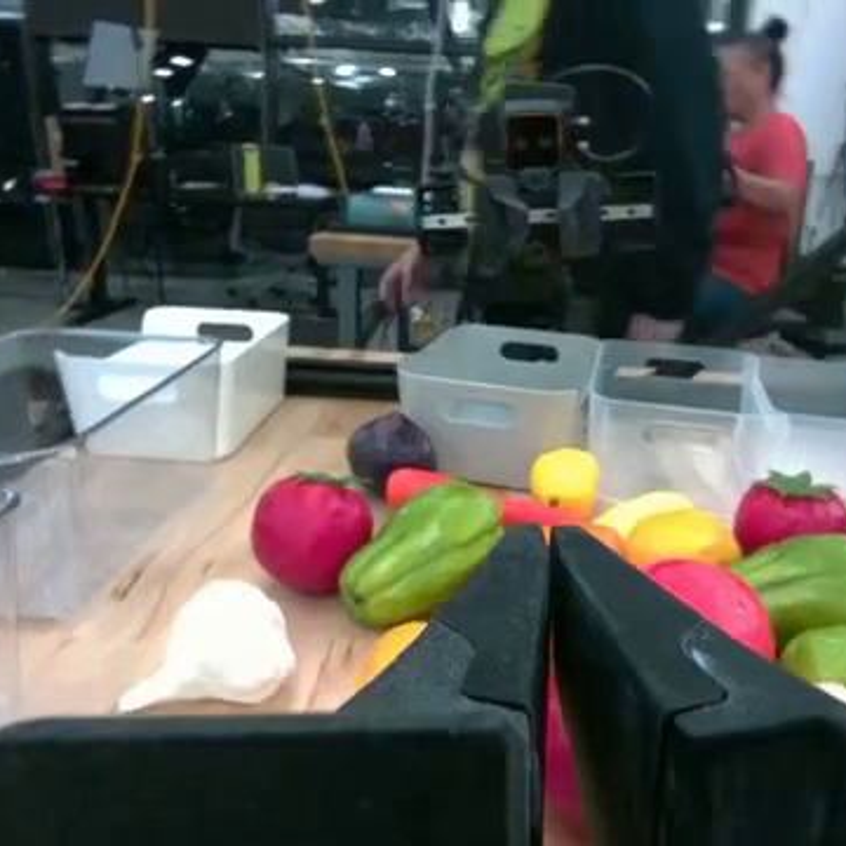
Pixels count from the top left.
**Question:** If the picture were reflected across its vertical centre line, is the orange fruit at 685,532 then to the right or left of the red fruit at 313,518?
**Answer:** Left

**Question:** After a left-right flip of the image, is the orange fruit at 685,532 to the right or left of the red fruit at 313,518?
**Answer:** Left

